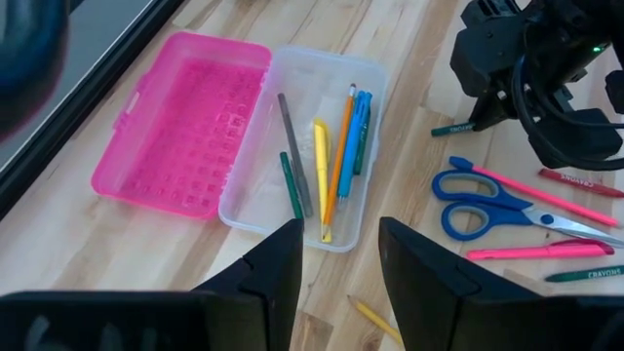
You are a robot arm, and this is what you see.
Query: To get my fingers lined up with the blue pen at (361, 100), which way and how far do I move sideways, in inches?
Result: right 1.7 in
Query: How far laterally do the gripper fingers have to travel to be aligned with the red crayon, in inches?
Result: right 10.7 in
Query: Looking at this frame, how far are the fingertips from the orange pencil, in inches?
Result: 8.3 in
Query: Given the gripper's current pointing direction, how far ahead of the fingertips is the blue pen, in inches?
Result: 10.8 in
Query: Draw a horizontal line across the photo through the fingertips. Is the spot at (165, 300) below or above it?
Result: below
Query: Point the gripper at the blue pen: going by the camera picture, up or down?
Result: up
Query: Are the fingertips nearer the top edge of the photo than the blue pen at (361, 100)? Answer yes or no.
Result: no
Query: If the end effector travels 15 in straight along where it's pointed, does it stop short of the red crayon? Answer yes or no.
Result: no
